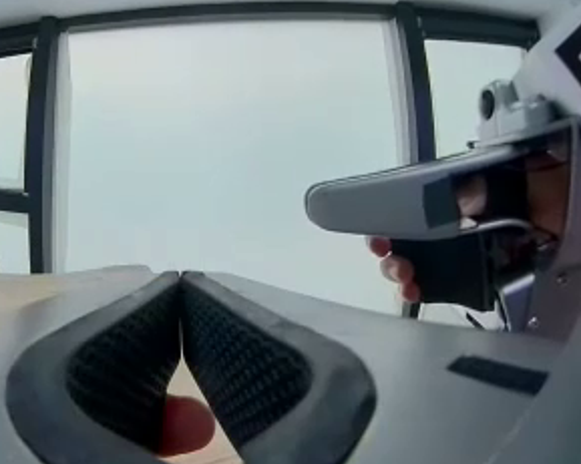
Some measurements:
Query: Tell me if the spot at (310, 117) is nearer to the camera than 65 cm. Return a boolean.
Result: false
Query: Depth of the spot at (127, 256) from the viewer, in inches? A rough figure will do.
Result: It's about 49 in away.
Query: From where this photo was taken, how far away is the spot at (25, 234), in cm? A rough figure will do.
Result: I'd estimate 109 cm.
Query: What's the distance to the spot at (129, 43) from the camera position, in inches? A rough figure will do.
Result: Looks like 40 in.
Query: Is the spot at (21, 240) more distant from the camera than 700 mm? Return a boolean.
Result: true
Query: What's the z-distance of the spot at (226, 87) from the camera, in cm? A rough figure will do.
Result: Looks like 116 cm.
